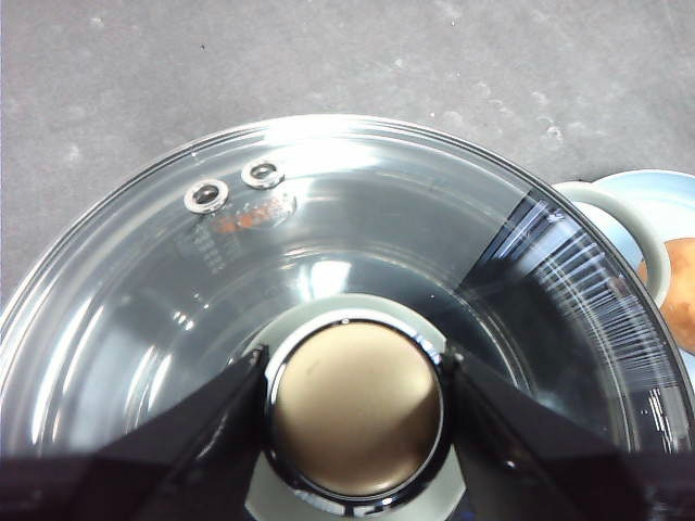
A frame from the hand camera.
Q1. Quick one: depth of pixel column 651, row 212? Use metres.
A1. Estimated at 0.361 m.

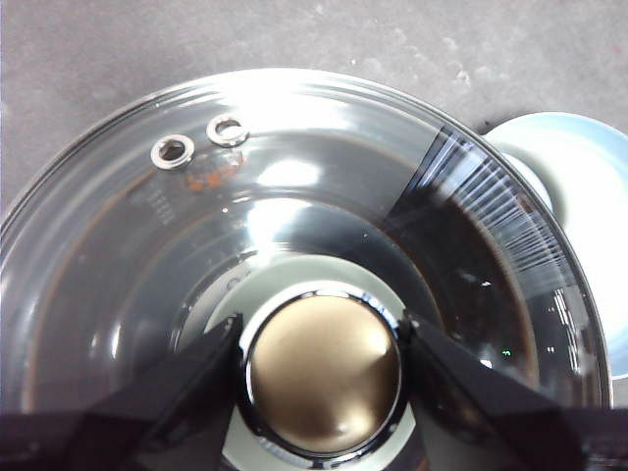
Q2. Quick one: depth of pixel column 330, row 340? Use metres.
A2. Estimated at 0.110 m.

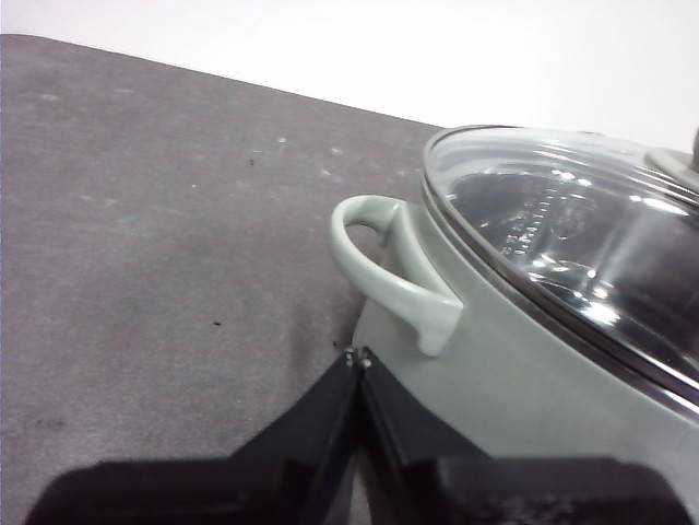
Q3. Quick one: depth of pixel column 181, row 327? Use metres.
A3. Estimated at 0.292 m.

